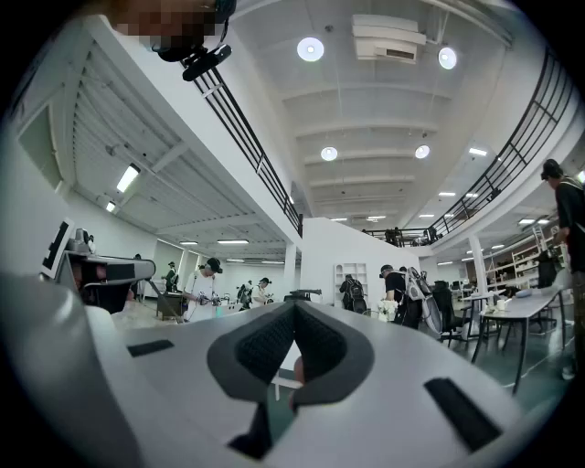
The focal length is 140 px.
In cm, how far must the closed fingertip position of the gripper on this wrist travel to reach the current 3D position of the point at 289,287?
396.1

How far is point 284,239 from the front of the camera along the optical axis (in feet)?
12.876

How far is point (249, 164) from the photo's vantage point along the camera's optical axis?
2.112 m

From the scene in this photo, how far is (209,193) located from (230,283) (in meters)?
6.719

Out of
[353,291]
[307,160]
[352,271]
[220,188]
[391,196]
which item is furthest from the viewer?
[391,196]

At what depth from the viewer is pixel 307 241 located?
5.160m

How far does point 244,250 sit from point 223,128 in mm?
5861

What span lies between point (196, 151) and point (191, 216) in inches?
109.63

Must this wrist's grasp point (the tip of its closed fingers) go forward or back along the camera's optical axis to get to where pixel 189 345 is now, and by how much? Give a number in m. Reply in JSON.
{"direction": "back", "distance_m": 0.029}

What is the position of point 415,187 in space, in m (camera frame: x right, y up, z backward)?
(6.745, 2.584, -6.046)

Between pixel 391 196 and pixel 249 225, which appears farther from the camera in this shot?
pixel 391 196

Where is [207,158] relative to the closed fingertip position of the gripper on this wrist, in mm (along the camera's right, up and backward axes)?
(-1050, 963, -1271)

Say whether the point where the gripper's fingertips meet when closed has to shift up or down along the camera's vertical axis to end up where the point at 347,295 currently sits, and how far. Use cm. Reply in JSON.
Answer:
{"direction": "down", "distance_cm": 167.3}

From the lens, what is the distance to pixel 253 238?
4.787 m

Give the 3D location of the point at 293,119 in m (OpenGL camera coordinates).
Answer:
(-0.032, 4.225, -4.218)

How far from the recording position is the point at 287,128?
13.701 feet

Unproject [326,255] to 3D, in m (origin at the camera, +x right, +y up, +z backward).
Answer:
(1.115, -0.750, -4.698)

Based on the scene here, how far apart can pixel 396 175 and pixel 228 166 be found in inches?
318.87

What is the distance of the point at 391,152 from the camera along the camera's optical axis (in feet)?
16.125

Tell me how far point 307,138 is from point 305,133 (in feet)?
1.423

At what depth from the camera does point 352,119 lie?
394.4 cm

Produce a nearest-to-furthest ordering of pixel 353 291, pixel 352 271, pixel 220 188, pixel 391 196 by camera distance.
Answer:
pixel 220 188 < pixel 353 291 < pixel 352 271 < pixel 391 196

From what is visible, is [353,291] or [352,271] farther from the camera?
[352,271]

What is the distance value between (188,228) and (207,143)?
356.7 centimetres

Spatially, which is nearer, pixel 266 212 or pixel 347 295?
pixel 266 212

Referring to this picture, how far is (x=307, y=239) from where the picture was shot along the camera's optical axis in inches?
204.27

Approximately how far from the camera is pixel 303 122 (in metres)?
4.299
